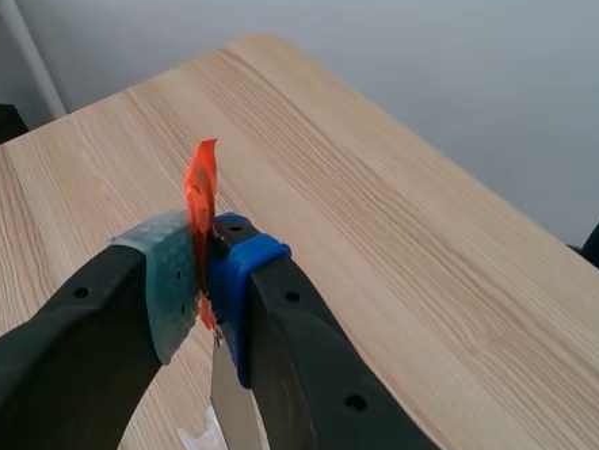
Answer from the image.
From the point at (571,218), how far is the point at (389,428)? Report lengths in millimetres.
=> 1251 millimetres
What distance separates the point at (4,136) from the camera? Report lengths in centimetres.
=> 114.5 centimetres
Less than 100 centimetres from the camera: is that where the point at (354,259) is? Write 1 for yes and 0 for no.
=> 1
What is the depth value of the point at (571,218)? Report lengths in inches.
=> 46.3 inches
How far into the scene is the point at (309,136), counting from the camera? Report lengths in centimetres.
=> 61.0 centimetres
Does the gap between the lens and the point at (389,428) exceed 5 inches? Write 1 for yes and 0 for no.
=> 0
